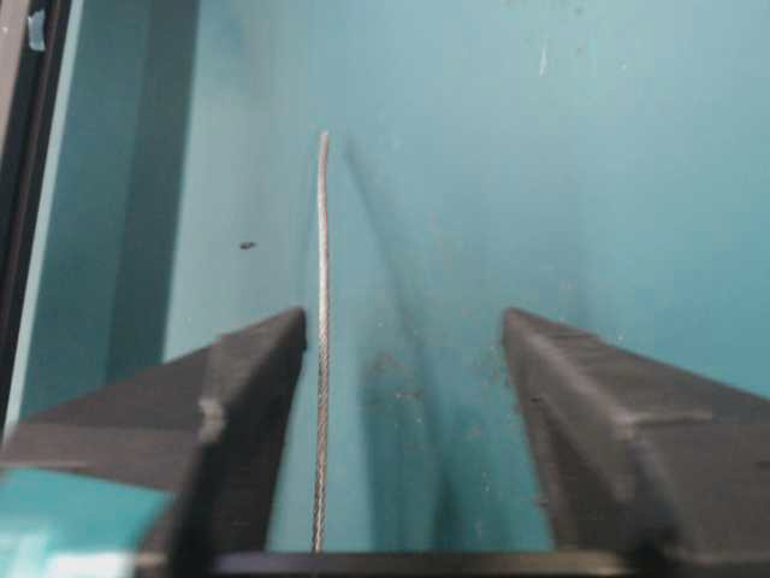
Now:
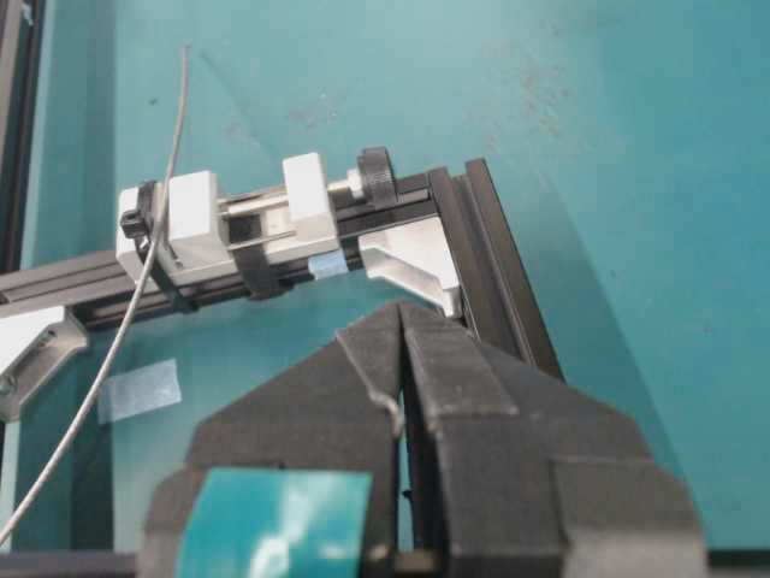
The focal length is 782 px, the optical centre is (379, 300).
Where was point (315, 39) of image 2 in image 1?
[554, 187]
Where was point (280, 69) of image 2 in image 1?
[482, 242]
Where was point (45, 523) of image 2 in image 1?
out of view
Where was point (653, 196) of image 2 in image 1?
out of view
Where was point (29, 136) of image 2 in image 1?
[15, 323]
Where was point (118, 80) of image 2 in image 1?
[189, 166]
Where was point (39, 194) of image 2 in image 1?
[25, 401]
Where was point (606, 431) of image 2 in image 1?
on the gripper
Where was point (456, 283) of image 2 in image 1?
out of view
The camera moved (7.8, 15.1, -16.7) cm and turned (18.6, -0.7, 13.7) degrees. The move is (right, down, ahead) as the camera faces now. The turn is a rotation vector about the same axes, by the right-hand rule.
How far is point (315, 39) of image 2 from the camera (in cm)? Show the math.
Match in image 1: (554, 187)
Lens distortion: small
With the camera's turn undone = (554, 187) rotated by (-18.6, 0.7, -13.7) degrees = (562, 401)
Shift in y = 401 - 39 = 362 px
Pixels from centre = 401 - 300 = 101 px
Depth = (focal length · move down - pixels from centre · move ahead) / shift = (782 · 15.1 - 101 · (-16.7)) / 362 = (11808.2 - (-1686.7)) / 362 = 13494.9 / 362 = 37.3 cm
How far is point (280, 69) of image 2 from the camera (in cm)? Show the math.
Match in image 1: (482, 242)
Lens distortion: small
With the camera's turn undone = (482, 242) rotated by (-18.6, 0.7, -13.7) degrees = (508, 473)
Shift in y = 473 - 69 = 404 px
Pixels from centre = 473 - 300 = 173 px
Depth = (focal length · move down - pixels from centre · move ahead) / shift = (782 · 15.1 - 173 · (-16.7)) / 404 = (11808.2 - (-2889.1)) / 404 = 14697.3 / 404 = 36.4 cm
